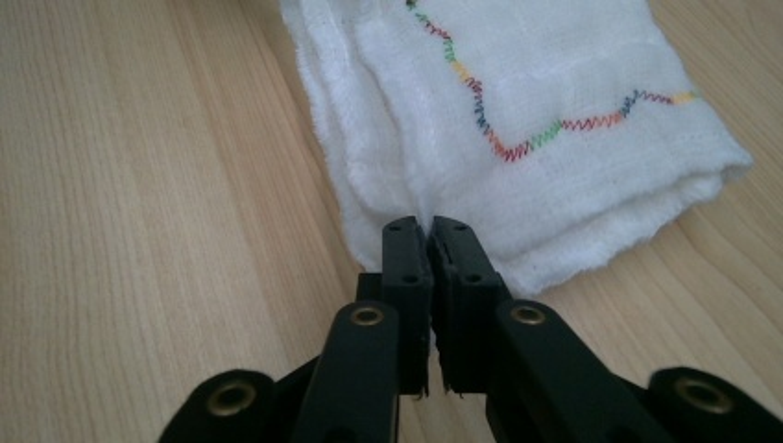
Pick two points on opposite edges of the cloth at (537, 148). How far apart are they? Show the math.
Actual span ≈ 13.2 cm
Edges: (324, 148), (741, 148)
Apparent span = 741 - 324 = 417 px
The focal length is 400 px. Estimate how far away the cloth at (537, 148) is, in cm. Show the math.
Distance from the camera = focal length · actual span / apparent span = 400 · 13.2 / 417 = 12.7 cm
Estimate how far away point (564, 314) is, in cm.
12.9
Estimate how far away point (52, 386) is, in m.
0.104
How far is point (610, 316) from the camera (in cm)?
13.1
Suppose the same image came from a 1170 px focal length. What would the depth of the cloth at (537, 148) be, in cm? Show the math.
Distance from the camera = focal length · actual span / apparent span = 1170 · 13.2 / 417 = 37.0 cm
